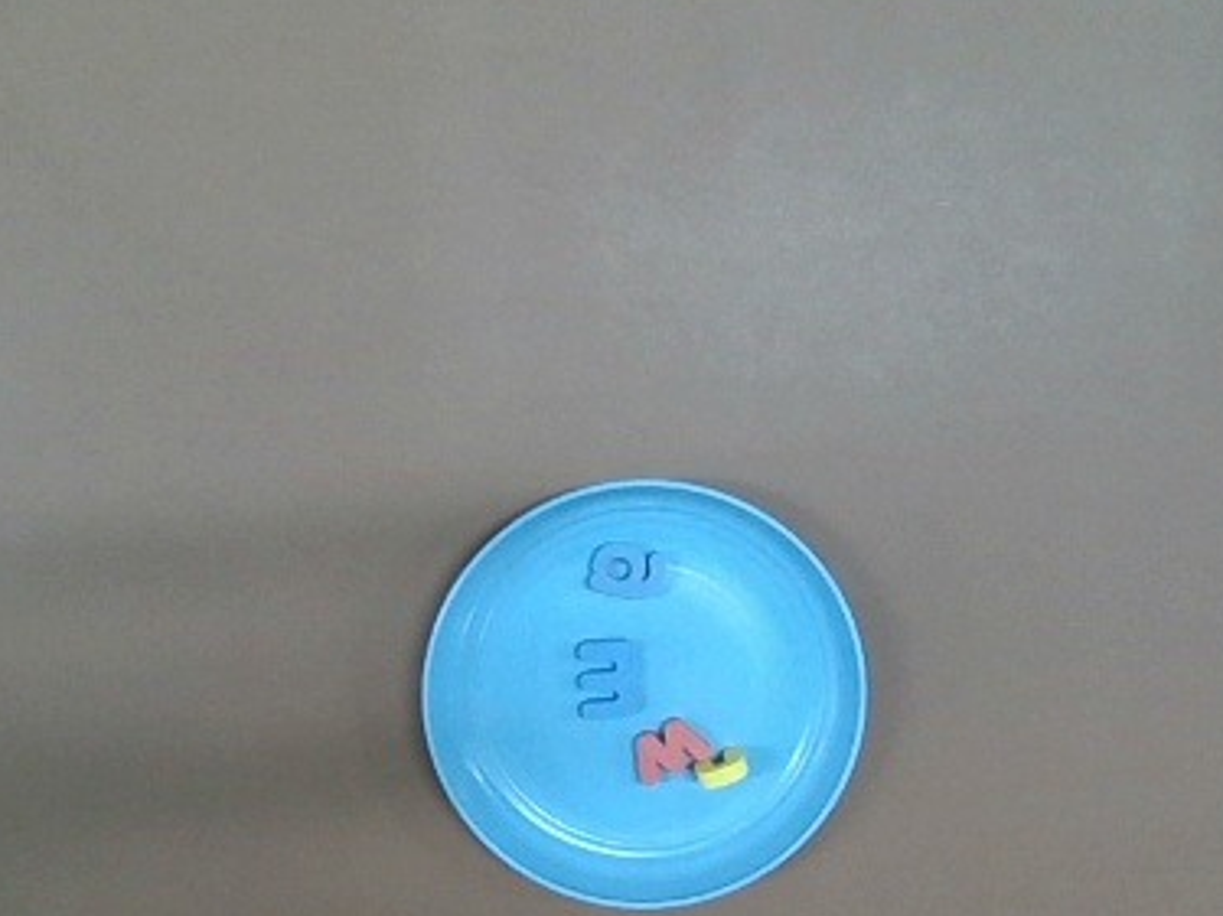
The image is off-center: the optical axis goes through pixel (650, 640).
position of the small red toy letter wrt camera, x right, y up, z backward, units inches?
(0.5, -2.0, -23.2)
